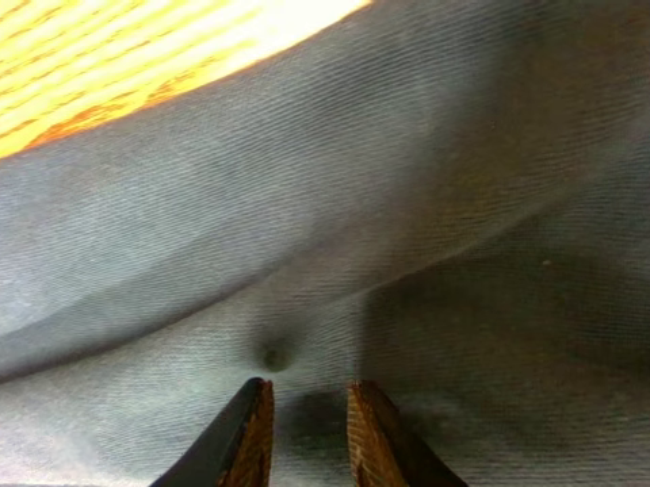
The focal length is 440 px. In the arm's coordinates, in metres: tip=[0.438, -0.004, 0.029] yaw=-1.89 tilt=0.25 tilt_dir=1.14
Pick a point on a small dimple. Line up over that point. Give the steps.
Small dimple: at (275, 356)
Going straight down, the gripper lands at: (320, 368)
Gap right in the image ~ -0.012 m
Gap up in the image ~ 0.001 m
Image right, in the arm's axes = (cos(yaw), sin(yaw)) = (cos(-1.89), sin(-1.89)) = (-0.314, -0.949)
Image up, in the arm's axes = (-sin(yaw), cos(yaw)) = (0.949, -0.314)
Move = gap right * image right + gap up * image up = -0.012 * (-0.314, -0.949) + 0.001 * (0.949, -0.314) = (0.005, 0.011) m
Goal = tip + move = (0.438, -0.004) + (0.005, 0.011) = (0.443, 0.007) m
Length of the move = sqrt(0.005**2 + 0.011**2) = 0.012 m
Lined up before moving (within 0.02 m)? 0.012 < 0.02, so yes
